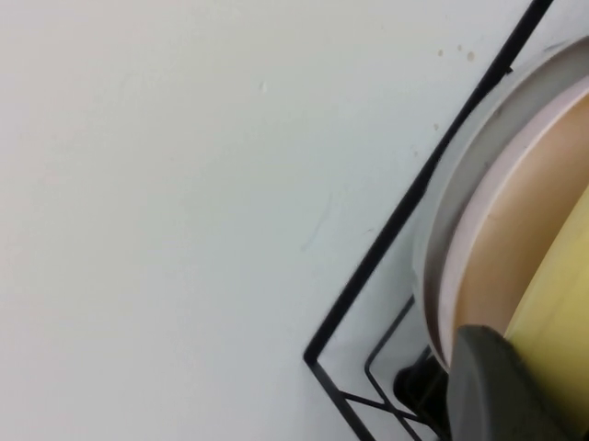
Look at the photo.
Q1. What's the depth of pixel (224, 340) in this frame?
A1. ~358 millimeters

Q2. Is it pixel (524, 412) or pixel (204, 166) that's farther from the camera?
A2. pixel (204, 166)

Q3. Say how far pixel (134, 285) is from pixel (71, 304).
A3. ~34 millimeters

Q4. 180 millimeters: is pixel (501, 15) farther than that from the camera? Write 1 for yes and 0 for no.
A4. 1

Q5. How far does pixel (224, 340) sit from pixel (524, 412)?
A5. ~293 millimeters

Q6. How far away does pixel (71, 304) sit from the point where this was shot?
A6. ~306 millimeters

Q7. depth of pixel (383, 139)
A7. ~348 millimeters

